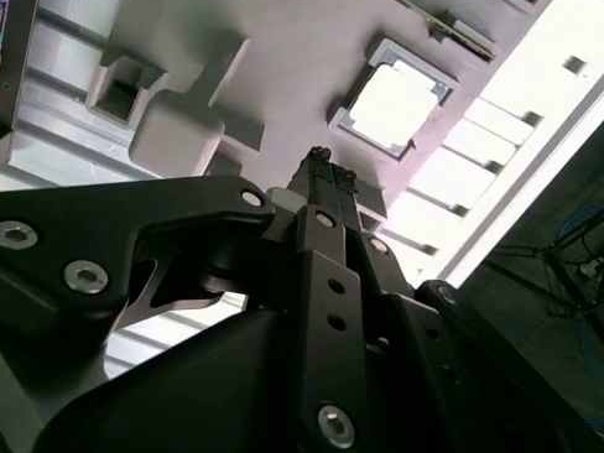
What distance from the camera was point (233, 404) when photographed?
67 mm

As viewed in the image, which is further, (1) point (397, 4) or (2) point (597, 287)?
(2) point (597, 287)

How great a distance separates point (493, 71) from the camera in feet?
0.997

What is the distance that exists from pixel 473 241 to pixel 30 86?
1.099 ft

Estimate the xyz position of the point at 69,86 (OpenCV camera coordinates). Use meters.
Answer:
(-0.153, -0.093, 0.316)

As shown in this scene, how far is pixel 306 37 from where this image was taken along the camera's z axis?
0.294 m

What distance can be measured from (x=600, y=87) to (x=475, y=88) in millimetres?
82

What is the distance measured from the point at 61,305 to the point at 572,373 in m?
1.915

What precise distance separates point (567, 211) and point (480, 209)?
44.11 inches

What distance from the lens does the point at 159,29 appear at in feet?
0.957

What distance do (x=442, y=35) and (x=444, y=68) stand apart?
0.104 feet

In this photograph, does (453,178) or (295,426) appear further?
(453,178)

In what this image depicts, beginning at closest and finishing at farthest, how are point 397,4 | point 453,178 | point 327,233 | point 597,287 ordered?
point 327,233 → point 397,4 → point 453,178 → point 597,287

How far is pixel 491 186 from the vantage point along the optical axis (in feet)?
1.165

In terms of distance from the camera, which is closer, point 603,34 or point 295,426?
point 295,426

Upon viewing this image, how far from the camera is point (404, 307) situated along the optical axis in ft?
0.322

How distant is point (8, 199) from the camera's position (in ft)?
0.254

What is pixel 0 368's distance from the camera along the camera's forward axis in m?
0.067

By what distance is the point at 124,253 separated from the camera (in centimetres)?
8.0

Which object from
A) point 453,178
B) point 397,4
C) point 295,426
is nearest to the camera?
point 295,426

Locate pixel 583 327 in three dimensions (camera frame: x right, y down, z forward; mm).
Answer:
(876, 314, 1553)

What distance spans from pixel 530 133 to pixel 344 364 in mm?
309

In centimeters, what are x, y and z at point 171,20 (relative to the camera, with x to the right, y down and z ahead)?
(-7.8, -12.4, 28.9)
